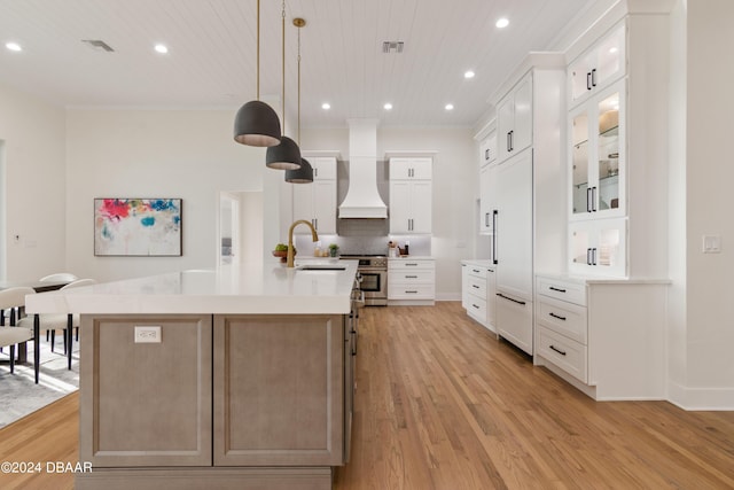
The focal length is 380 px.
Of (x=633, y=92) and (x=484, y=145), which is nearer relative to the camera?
(x=633, y=92)

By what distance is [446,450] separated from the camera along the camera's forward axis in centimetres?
206

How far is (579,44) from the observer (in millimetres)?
3260

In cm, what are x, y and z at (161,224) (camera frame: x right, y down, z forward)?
(-332, -33, 614)

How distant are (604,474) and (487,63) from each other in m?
4.51

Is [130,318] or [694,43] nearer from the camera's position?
[130,318]

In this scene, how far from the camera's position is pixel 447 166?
24.0 feet

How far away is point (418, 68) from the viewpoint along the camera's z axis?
4.89m

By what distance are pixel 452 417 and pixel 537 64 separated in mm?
3152

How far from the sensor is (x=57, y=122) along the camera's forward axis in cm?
598

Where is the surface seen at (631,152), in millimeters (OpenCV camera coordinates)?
(1901, -668, 2742)

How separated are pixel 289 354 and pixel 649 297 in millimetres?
2591

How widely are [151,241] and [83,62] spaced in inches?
103

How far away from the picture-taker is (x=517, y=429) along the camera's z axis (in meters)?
2.29

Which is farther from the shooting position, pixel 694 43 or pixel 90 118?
pixel 90 118

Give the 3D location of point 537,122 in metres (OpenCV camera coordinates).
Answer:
(1.58, -1.14, 3.55)

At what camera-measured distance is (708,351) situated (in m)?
2.56

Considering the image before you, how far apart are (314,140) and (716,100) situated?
5.89 meters

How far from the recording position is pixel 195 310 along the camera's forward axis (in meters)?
1.56

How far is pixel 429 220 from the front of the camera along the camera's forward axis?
6.94 m

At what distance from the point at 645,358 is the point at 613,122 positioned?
1.77 meters

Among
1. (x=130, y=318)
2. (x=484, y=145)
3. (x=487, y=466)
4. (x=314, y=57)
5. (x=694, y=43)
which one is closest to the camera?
(x=130, y=318)

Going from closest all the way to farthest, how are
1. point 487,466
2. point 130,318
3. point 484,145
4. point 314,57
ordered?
1. point 130,318
2. point 487,466
3. point 314,57
4. point 484,145
